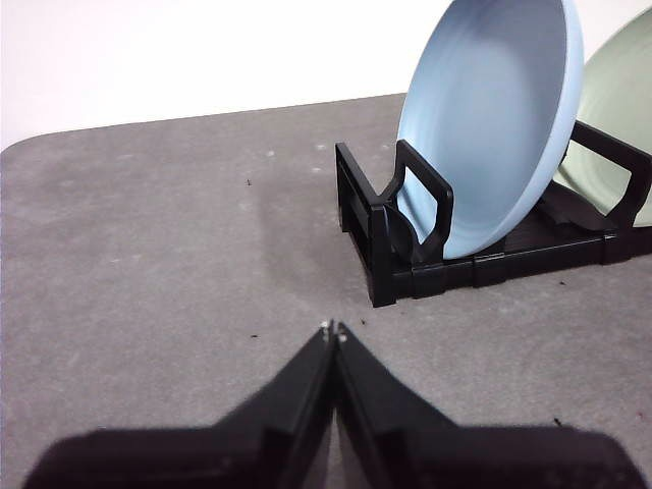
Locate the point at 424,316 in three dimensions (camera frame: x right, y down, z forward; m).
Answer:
(0.061, 0.048, 0.311)

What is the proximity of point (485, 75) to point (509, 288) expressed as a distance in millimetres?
159

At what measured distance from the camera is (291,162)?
0.548 metres

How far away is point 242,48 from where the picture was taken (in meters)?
0.697

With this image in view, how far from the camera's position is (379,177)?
1.650 ft

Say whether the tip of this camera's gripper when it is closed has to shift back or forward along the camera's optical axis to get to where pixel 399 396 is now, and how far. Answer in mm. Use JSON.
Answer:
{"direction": "back", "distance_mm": 36}

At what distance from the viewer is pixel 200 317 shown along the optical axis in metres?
0.323

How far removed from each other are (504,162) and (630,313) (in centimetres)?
12.6

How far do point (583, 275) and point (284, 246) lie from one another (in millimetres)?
231

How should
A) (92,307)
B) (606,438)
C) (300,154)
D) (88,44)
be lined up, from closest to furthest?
(606,438)
(92,307)
(300,154)
(88,44)

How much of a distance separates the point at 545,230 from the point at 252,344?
25.3 cm

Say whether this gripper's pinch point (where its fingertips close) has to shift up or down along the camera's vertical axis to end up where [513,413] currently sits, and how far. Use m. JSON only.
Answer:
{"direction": "down", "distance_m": 0.058}

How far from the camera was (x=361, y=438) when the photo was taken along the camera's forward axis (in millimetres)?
83

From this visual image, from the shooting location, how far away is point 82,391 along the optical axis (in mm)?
273

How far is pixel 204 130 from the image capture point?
0.664 meters

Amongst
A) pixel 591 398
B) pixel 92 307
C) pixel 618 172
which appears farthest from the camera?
pixel 618 172

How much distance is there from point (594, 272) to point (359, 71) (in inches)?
20.69

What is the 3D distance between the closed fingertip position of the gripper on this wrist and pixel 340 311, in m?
0.198

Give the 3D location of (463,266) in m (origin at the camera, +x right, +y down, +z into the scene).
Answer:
(0.090, 0.015, 0.323)

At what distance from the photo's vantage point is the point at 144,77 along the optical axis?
0.694 m

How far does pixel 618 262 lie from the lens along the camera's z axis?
347mm

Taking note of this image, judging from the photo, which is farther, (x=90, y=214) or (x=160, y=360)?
(x=90, y=214)

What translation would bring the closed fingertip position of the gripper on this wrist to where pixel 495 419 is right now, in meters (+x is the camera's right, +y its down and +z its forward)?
(0.083, 0.060, 0.117)

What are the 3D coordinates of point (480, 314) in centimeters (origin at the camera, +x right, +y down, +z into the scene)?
(9.8, 4.6, 30.9)

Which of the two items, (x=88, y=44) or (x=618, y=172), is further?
(x=88, y=44)

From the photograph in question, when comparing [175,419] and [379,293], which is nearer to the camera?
[175,419]

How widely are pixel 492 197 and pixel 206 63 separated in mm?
543
